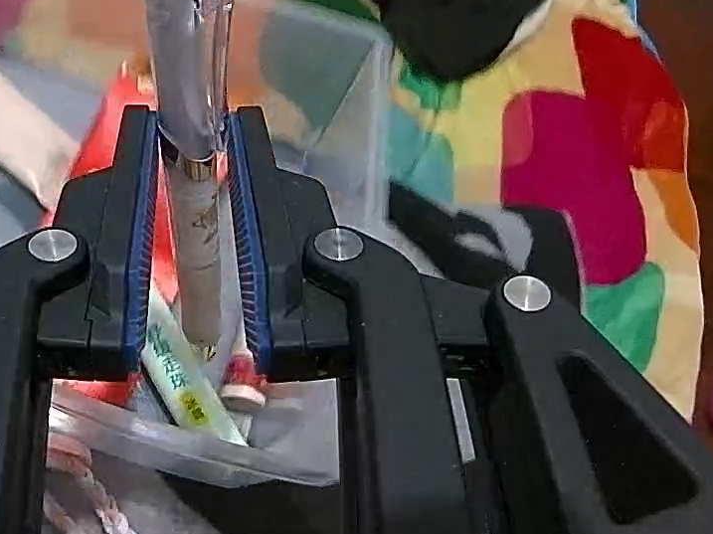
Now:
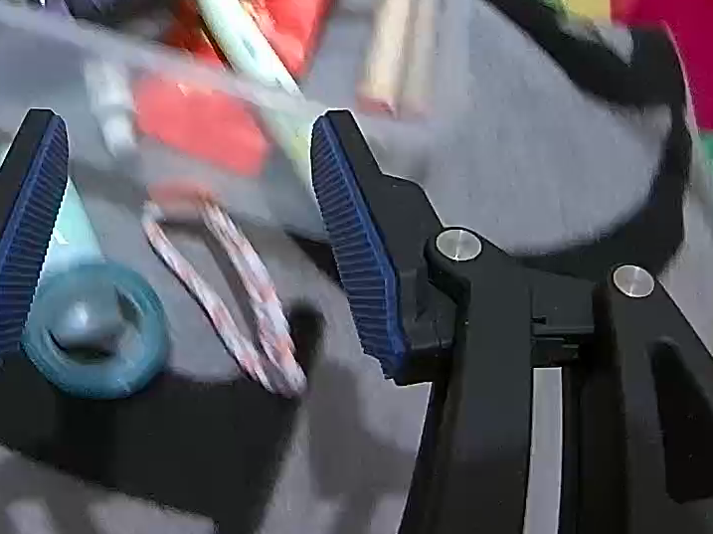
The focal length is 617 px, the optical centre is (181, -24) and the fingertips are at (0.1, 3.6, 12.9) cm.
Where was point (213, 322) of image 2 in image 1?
out of view
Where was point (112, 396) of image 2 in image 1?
out of view
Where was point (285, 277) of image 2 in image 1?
[158, 521]
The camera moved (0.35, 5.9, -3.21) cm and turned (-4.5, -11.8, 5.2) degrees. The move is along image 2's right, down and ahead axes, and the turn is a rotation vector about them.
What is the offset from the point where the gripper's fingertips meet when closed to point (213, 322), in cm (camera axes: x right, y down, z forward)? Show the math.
Match in image 1: out of view, so can't triangulate
Estimated depth ≈ 16.2 cm
Right of the camera ≈ 0.9 cm
Down from the camera ≈ 10.3 cm
From the fingertips = (right, down, depth) − fingertips = (0.9, 10.3, 16.2) − (0.1, 3.6, 12.9) = (0.8, 6.7, 3.3) cm
If I closed now, would that point be between the fingertips? no
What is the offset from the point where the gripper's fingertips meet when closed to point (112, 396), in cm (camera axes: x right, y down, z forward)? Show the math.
Match in image 1: out of view, so can't triangulate
Estimated depth ≈ 13.4 cm
Right of the camera ≈ -1.8 cm
Down from the camera ≈ 11.0 cm
From the fingertips = (right, down, depth) − fingertips = (-1.8, 11.0, 13.4) − (0.1, 3.6, 12.9) = (-1.9, 7.4, 0.5) cm
If I closed now, would that point be between the fingertips? no
